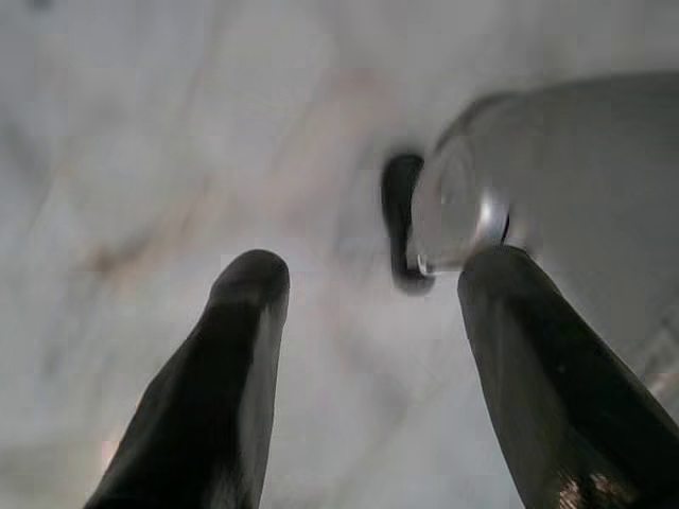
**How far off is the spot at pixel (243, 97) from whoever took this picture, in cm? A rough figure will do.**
56cm.

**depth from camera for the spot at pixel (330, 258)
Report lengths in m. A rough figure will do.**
0.62m.

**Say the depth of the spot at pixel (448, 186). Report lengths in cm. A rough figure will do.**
25cm.

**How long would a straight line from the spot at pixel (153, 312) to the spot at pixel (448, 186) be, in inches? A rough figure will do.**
22in.

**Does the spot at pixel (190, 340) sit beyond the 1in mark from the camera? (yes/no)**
Yes.

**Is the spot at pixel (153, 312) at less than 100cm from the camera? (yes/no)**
Yes.

